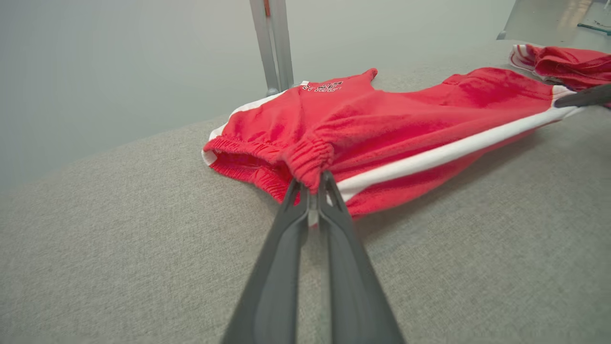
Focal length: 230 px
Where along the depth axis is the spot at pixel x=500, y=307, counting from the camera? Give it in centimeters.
14 cm
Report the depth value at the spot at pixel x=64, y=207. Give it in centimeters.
23 cm
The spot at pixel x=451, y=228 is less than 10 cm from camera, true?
No
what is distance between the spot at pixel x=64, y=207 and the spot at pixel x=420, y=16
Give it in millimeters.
922 mm
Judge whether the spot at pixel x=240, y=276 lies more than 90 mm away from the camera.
Yes
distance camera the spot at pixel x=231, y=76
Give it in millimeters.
594 mm
